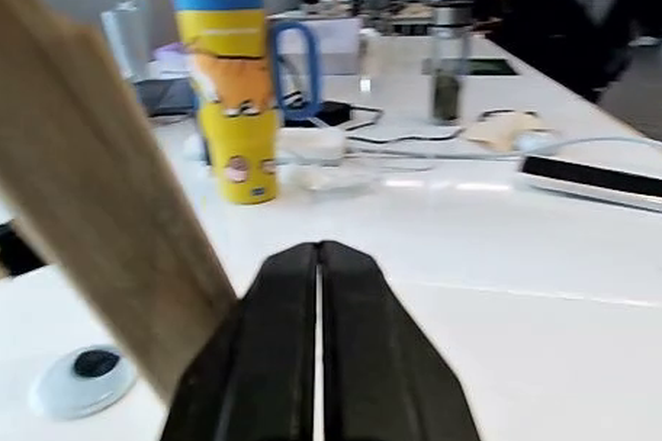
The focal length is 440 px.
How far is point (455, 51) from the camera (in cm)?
68.2
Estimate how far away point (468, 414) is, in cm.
6.2
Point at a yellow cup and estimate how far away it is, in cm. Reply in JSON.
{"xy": [222, 26], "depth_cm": 39.5}
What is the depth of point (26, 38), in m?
0.079
